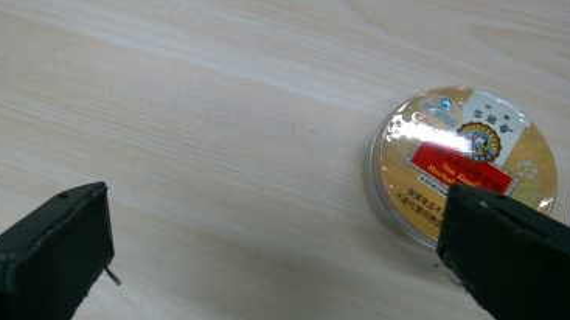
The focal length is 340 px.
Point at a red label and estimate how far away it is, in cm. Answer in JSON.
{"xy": [438, 160], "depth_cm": 13.6}
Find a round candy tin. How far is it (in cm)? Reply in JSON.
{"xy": [457, 137], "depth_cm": 13.9}
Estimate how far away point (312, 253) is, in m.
0.152
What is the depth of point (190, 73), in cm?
17.8
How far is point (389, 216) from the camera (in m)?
0.141
